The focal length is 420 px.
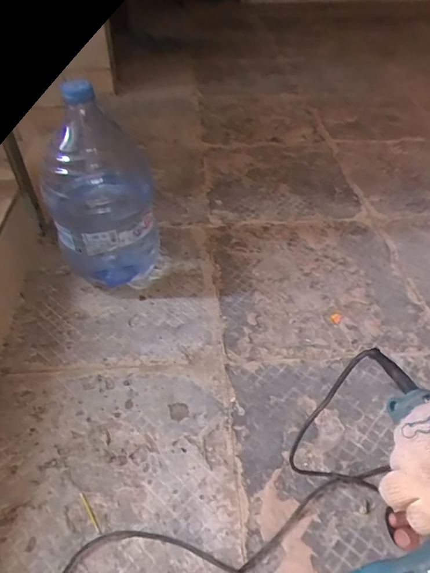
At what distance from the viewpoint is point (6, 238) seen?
101.8cm

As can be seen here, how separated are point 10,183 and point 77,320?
1.236 ft

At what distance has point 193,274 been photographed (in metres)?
1.11

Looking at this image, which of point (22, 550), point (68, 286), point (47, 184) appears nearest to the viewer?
point (22, 550)

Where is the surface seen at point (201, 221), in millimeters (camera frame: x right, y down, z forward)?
(-42, -201, 1290)

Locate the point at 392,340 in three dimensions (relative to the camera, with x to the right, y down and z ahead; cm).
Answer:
(41.0, 12.5, 96.4)

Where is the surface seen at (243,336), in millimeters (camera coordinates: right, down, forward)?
(65, 116, 962)

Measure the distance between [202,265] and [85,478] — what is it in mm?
597

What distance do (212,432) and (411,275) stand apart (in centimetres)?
68.8

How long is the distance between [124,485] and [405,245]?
979 mm

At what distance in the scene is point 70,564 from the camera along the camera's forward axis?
2.115 feet

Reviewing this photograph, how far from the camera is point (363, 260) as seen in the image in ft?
3.78

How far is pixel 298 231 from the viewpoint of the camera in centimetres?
126.0

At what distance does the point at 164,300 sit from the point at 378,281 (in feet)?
1.83

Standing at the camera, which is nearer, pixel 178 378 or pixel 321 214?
pixel 178 378

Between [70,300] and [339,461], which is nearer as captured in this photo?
[339,461]

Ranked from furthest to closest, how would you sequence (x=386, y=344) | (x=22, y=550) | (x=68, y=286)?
1. (x=68, y=286)
2. (x=386, y=344)
3. (x=22, y=550)

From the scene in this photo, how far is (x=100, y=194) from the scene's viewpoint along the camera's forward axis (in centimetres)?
95.7

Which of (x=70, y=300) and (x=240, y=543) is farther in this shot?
(x=70, y=300)

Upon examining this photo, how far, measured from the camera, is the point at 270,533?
679 millimetres

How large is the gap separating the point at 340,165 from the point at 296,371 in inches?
37.42

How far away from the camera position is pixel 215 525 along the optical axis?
685 millimetres

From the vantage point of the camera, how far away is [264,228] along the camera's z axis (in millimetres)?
1271
